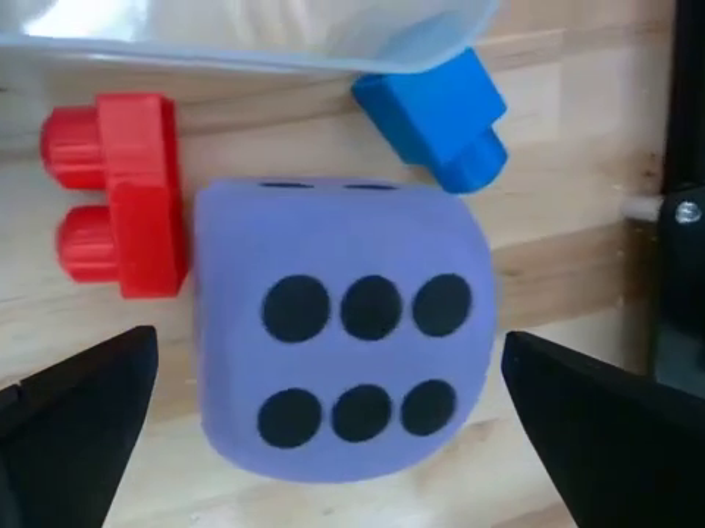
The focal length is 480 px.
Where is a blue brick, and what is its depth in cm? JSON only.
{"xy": [442, 119], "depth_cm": 16.0}
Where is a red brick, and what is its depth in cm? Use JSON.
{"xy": [119, 191], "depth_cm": 14.3}
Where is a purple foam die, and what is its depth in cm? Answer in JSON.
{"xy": [341, 330], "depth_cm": 11.5}
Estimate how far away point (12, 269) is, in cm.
17.3
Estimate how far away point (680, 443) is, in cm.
6.4
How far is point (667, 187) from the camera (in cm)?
22.2
